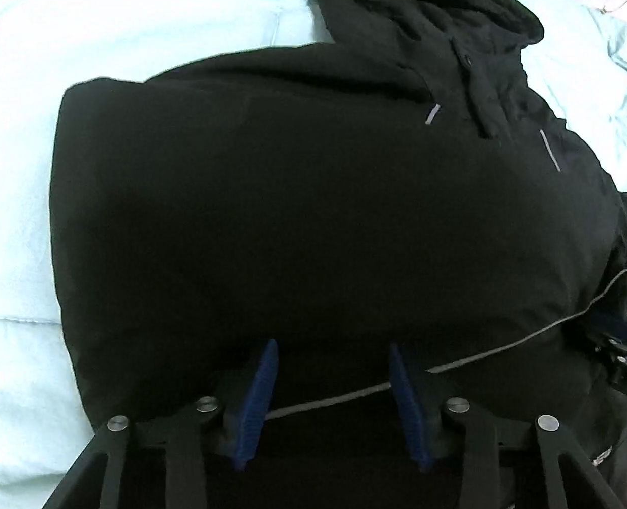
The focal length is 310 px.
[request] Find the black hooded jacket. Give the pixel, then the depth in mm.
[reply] (320, 201), 129 mm
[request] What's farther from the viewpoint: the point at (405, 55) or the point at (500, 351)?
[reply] point at (405, 55)
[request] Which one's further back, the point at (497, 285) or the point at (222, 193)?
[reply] point at (497, 285)
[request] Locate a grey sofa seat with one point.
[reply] Grey sofa seat not found.
